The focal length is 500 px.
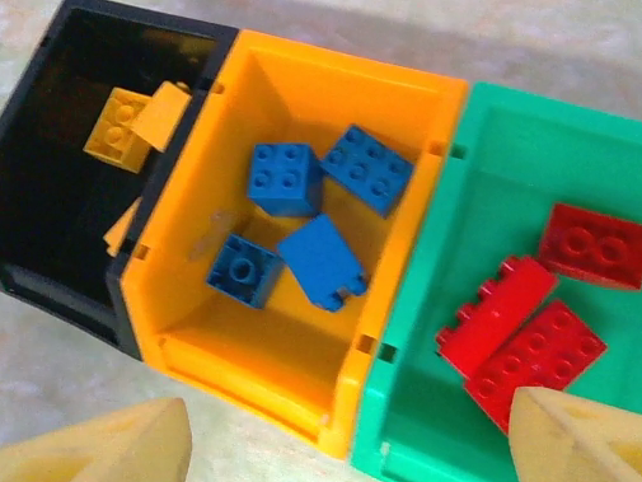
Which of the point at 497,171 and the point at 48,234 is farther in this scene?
the point at 48,234

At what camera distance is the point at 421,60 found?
30.8 cm

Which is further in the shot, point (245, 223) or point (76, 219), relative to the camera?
point (76, 219)

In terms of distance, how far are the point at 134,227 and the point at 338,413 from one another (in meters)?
0.13

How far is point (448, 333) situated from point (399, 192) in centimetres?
8.2

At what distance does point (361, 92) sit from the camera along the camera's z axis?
243 mm

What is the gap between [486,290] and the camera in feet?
0.78

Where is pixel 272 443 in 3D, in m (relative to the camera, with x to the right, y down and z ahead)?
(-0.027, 0.112, 0.279)

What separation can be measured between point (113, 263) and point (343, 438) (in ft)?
0.44

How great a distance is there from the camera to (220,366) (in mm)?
248

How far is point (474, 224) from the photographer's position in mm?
273

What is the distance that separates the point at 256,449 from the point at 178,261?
0.12 m

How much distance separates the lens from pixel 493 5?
0.998 ft

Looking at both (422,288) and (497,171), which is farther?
(497,171)

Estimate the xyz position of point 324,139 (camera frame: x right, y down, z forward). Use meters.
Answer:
(0.002, -0.064, 0.308)

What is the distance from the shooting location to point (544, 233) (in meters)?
0.24

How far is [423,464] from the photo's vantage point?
0.21 metres

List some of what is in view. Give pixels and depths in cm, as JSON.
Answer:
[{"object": "orange bin", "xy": [310, 75], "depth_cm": 24.9}, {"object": "black bin", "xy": [5, 234], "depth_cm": 29.8}]
